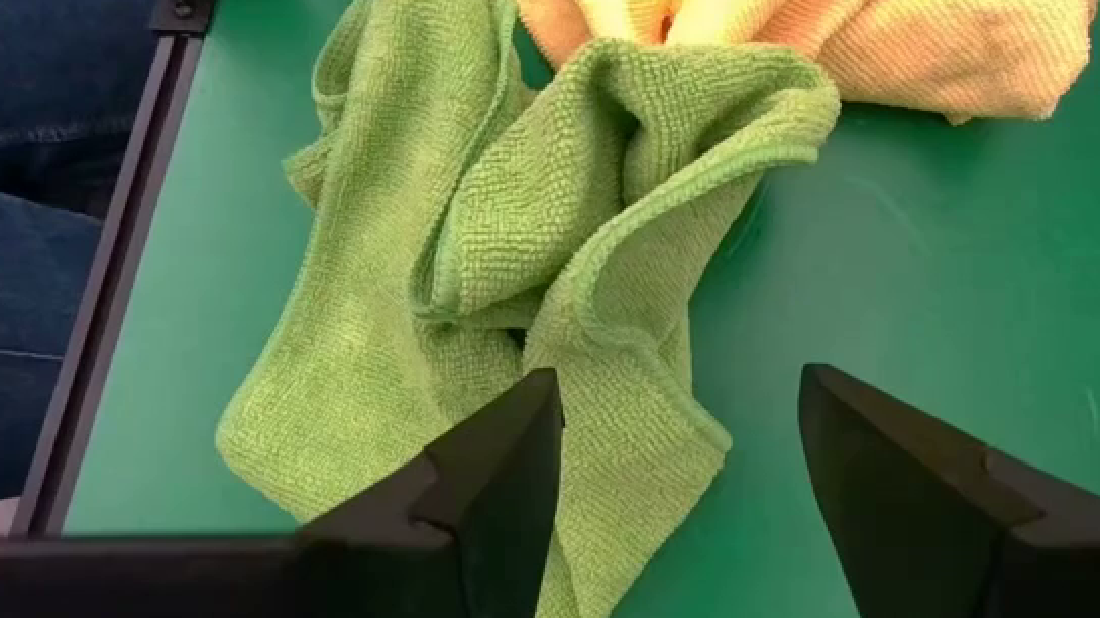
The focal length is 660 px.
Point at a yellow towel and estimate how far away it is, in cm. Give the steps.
Pixel: (937, 17)
Endpoints: (527, 27), (1086, 27)
Span in pixels = 1086 - 527 = 559 px
Physical span ≈ 17.3 cm
Depth = focal length * physical span / span in pixels = 660 * 17.3 / 559 = 20.4 cm
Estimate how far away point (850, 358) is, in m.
0.213
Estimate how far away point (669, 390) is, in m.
0.175
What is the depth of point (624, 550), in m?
0.186
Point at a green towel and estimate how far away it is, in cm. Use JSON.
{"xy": [525, 213], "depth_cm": 15.9}
